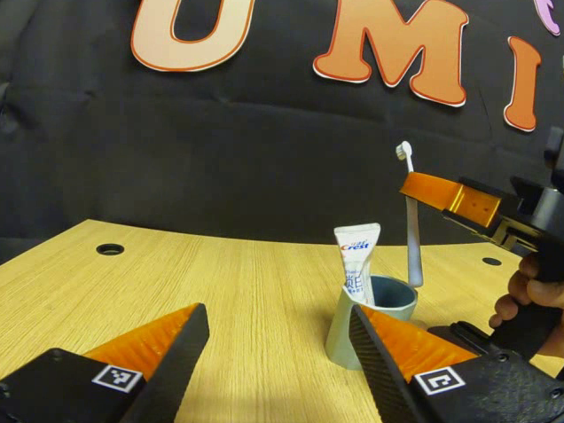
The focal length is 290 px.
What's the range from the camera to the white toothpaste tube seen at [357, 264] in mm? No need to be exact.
281
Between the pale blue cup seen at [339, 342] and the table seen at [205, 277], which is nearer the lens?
pale blue cup
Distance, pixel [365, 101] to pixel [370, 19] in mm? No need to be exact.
221
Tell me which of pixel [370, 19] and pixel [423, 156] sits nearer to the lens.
pixel [370, 19]
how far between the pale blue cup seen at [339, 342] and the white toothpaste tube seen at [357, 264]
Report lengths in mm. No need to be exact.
107
